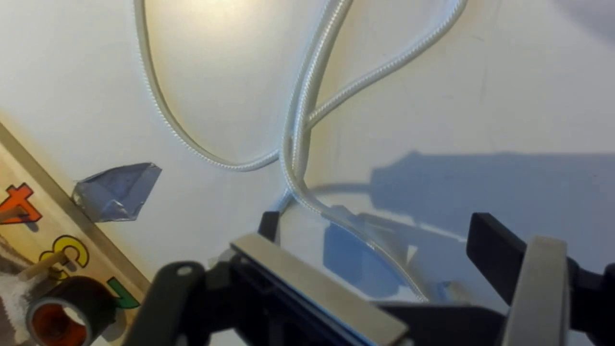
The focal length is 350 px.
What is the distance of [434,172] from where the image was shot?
8.90 inches

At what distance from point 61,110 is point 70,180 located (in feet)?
0.158

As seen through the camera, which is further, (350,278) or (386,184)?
(350,278)

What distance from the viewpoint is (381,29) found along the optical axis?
20.6 centimetres

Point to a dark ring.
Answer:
(71,307)

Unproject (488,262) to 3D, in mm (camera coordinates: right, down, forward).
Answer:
(74, 36, 145)

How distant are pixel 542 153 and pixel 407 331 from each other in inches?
7.61

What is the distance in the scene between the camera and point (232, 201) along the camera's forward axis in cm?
24.1

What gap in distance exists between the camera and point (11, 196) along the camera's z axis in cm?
24.0

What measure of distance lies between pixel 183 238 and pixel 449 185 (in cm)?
18.6

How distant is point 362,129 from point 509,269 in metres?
0.119

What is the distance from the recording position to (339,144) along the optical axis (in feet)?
0.746

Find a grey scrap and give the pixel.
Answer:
[119, 192]

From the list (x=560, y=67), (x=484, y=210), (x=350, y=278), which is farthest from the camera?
(x=350, y=278)

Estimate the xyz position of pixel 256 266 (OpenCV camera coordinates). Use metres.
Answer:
(-0.016, 0.027, 0.106)

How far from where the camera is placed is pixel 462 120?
21.5 cm

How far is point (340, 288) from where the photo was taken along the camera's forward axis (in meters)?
0.091

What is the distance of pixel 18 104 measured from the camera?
23.5cm

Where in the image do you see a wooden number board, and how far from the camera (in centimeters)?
(43, 187), 23.8 centimeters

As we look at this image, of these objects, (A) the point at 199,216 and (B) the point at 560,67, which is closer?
(B) the point at 560,67
